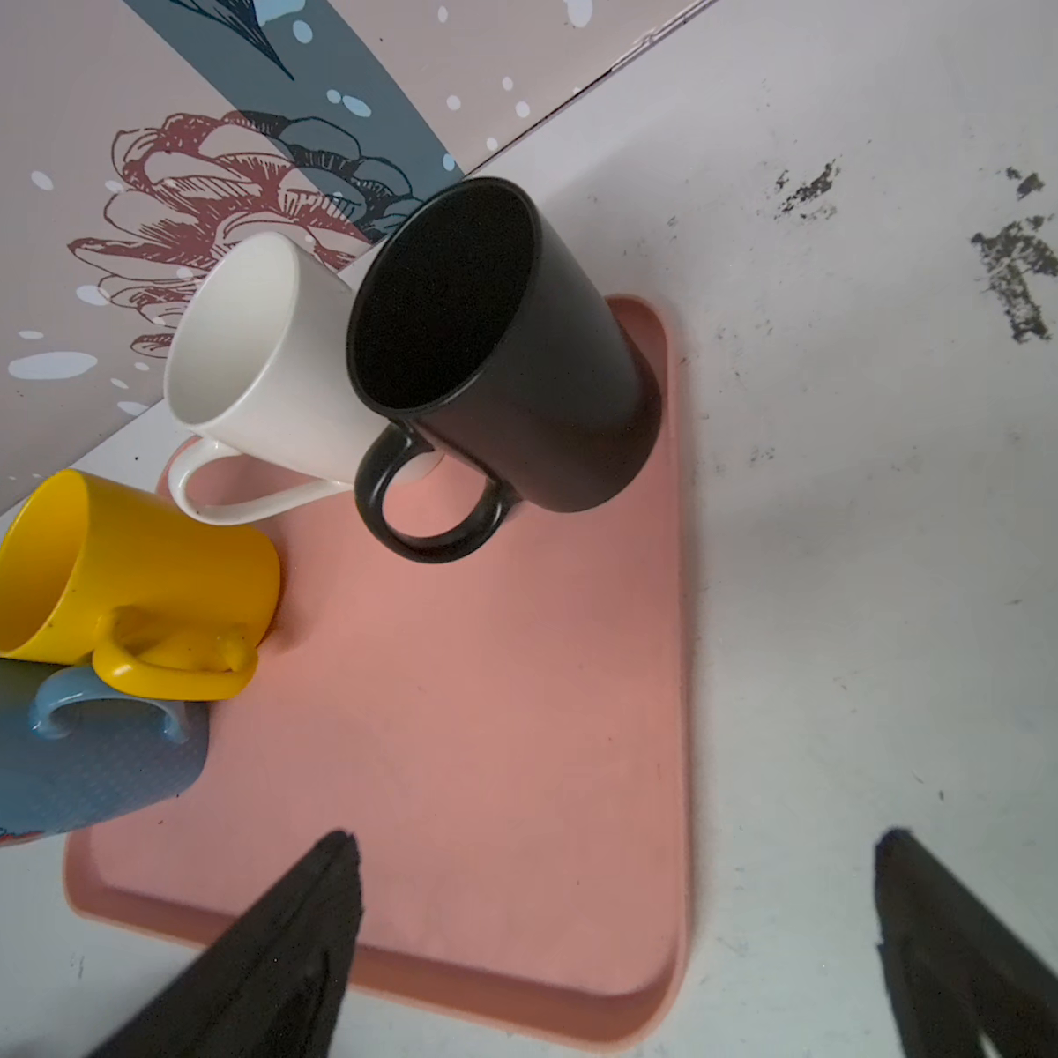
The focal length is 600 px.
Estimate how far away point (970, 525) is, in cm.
19.4
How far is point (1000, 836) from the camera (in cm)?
16.9
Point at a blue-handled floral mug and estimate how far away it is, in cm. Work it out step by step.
Pixel: (47, 768)
Edge pixels: (25, 662), (43, 836)
Apparent size = sqrt((43 - 25)**2 + (836 - 662)**2) = 175 px
Real size ~ 7.4 cm
Depth = focal length * real size / apparent size = 600 * 7.4 / 175 = 25.4 cm
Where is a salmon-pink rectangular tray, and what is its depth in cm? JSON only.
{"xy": [507, 732], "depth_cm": 24.7}
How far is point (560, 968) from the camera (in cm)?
21.1
